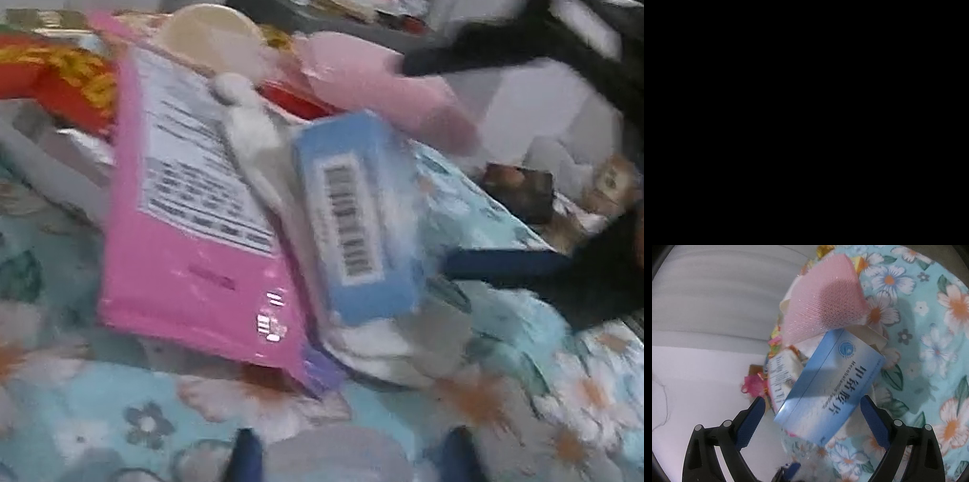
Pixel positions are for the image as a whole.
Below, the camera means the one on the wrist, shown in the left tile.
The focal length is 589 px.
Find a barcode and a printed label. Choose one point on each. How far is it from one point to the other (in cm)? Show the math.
Barcode: at (359, 218), depth: about 20.3 cm
Printed label: at (191, 218), depth: about 19.0 cm
Gap in the image plane: about 5.6 cm
Depth gap = 20.3 - 19.0 = 1.3 cm
Total distance = sqrt(gap in the image plane^2 + depth gap^2) = sqrt(5.6^2 + 1.3^2) = 5.7 cm
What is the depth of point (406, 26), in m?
1.350
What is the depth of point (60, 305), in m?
0.212
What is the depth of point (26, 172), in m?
0.248
